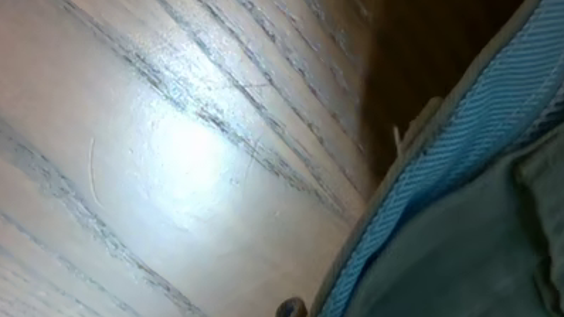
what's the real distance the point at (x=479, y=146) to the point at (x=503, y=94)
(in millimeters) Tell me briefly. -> My estimate is 14 mm.
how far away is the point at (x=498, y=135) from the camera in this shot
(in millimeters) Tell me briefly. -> 111 mm, roughly.
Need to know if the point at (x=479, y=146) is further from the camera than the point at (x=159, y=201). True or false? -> false
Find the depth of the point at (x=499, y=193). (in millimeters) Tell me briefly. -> Approximately 120 mm.
